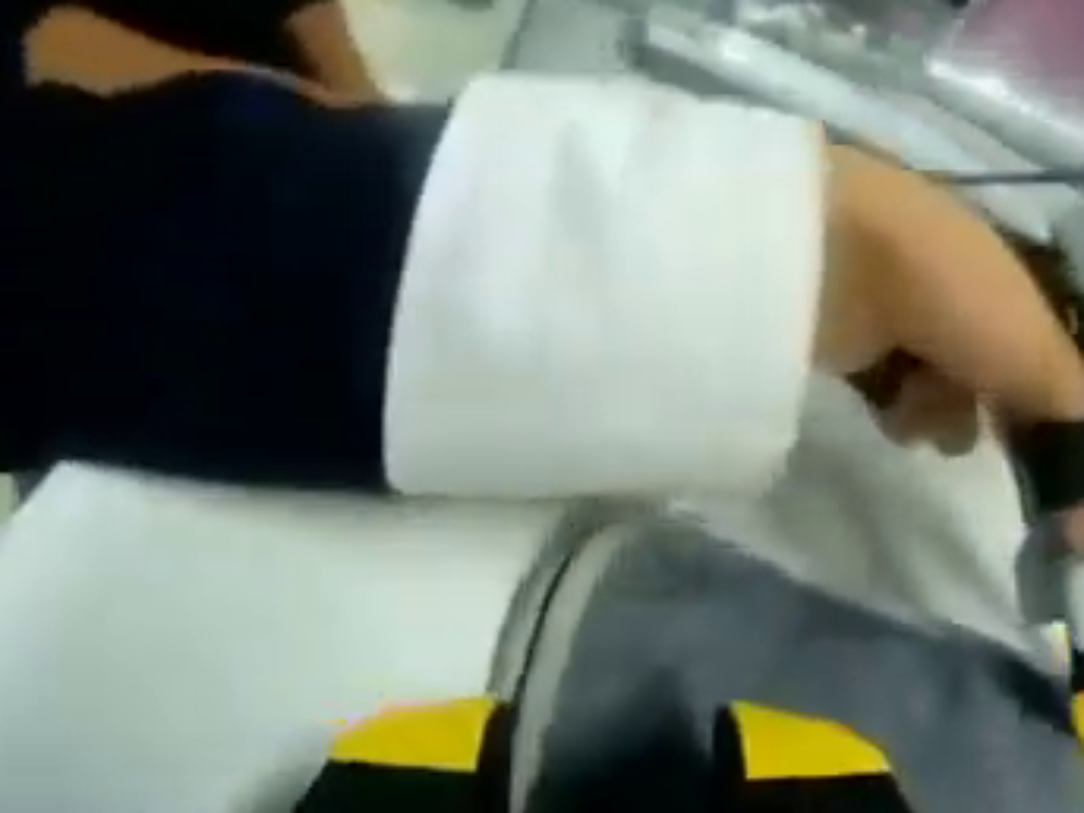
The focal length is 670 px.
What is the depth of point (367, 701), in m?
0.121
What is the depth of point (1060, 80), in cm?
30.6
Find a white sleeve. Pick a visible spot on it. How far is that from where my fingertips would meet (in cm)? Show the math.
Where the fingertips would meet: at (644, 675), depth ≈ 12.8 cm
White sleeve: at (606, 294), depth ≈ 12.6 cm
Forward = object depth - fingertip depth = 12.6 - 12.8 = -0.2 cm
Right of the fingertips ≈ -0.8 cm
Down from the fingertips ≈ -7.6 cm
Straight-line distance = √(forward² + right² + down²) = √((-0.2)² + (-0.8)² + (-7.6)²) = 7.6 cm
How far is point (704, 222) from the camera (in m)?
0.127
